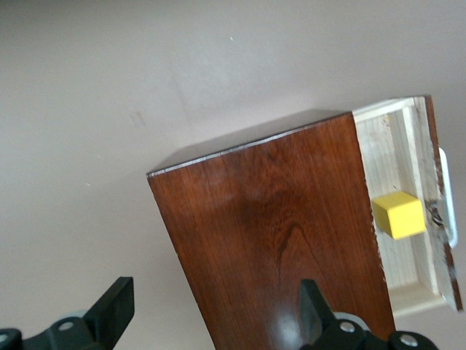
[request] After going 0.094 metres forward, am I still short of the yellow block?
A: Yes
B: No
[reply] A
